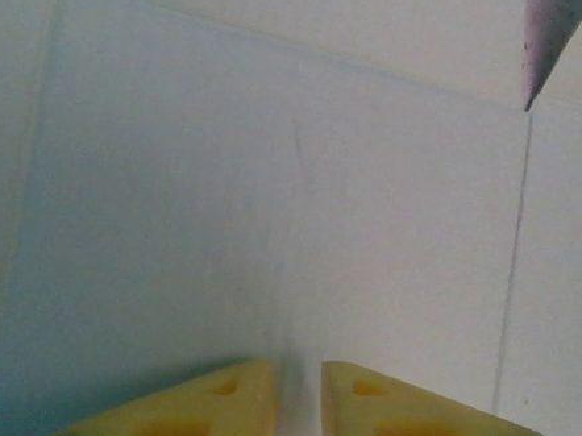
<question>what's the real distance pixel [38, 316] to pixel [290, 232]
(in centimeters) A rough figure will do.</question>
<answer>roughly 4 cm</answer>
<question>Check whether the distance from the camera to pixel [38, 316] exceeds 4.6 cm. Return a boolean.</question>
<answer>true</answer>
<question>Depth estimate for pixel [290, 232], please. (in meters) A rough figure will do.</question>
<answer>roughly 0.10 m</answer>
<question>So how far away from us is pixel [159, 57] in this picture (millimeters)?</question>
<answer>roughly 85 mm</answer>
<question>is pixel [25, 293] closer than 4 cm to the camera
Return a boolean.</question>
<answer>false</answer>
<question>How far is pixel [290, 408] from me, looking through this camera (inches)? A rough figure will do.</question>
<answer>roughly 4 in</answer>
